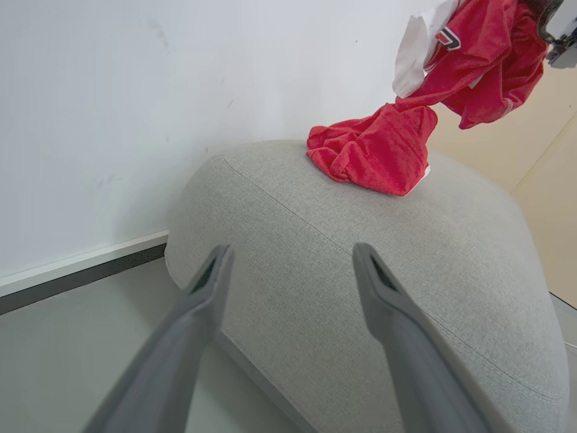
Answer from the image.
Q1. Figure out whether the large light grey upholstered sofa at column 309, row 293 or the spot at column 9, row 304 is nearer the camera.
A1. the large light grey upholstered sofa at column 309, row 293

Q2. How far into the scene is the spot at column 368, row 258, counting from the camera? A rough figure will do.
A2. 10 cm

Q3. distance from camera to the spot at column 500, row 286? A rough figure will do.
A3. 35 cm

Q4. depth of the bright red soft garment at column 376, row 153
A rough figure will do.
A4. 42 cm

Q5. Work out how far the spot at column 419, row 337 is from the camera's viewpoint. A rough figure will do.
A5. 7 cm

